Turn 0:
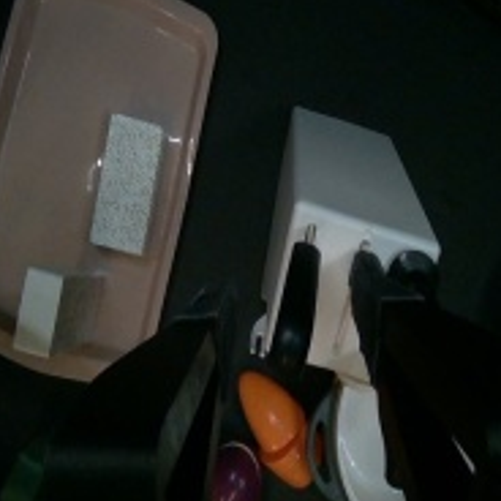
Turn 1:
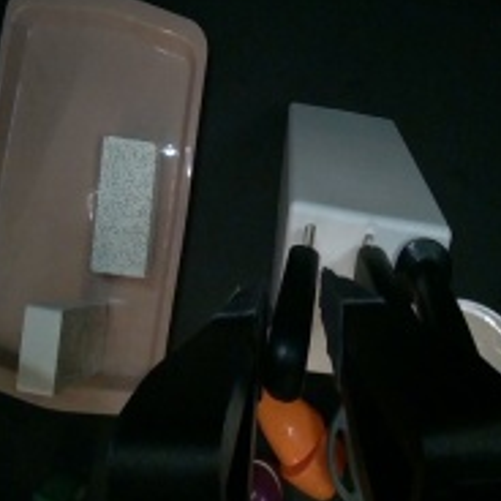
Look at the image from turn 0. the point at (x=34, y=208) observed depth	32 cm
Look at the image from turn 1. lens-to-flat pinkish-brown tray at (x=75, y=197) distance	32 cm
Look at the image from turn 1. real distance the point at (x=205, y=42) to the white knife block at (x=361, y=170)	16 cm
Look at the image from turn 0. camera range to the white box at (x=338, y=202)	20 cm
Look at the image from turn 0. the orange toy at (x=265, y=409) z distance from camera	29 cm
